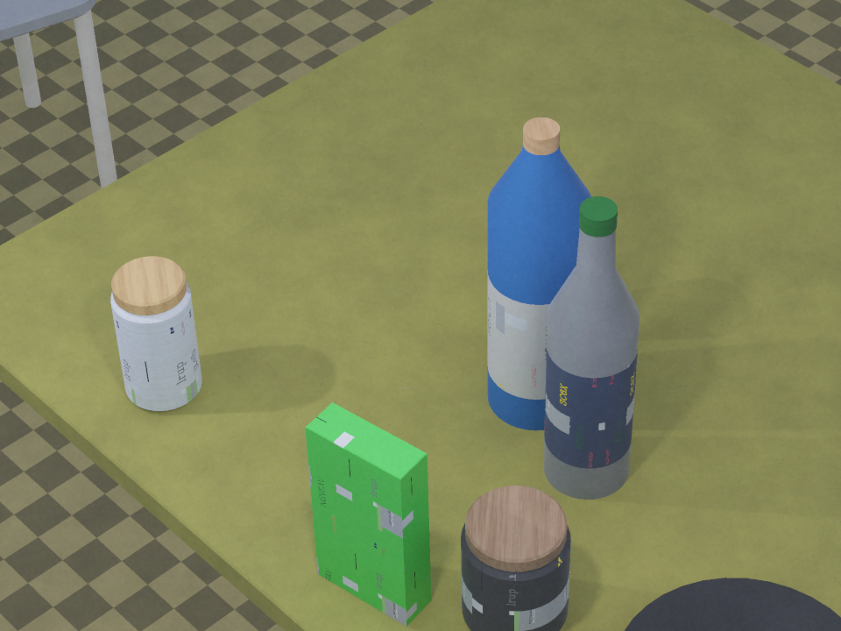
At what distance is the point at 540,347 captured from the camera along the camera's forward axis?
1.832 meters

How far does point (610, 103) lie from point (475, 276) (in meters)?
0.309

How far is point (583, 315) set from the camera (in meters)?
1.708

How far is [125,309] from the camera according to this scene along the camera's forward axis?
1.849 meters

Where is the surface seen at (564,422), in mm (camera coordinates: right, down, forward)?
(122, 91, 1787)

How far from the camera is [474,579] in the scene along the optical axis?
1682 mm

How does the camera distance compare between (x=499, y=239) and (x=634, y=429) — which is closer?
(x=499, y=239)

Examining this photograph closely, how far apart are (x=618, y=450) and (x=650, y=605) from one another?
0.494 feet

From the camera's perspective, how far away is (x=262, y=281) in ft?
6.750

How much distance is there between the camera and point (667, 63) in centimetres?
230.1

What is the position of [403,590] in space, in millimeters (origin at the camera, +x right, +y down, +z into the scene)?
(-14, 223, 1713)

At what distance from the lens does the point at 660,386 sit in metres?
1.942

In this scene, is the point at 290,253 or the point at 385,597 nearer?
the point at 385,597

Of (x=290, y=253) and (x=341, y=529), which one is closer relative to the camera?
(x=341, y=529)

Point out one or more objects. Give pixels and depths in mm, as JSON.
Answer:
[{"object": "box", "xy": [370, 513], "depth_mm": 1677}]

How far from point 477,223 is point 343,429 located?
0.503m

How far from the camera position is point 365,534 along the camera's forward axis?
1699 millimetres

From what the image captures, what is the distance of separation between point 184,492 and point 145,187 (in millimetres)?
427
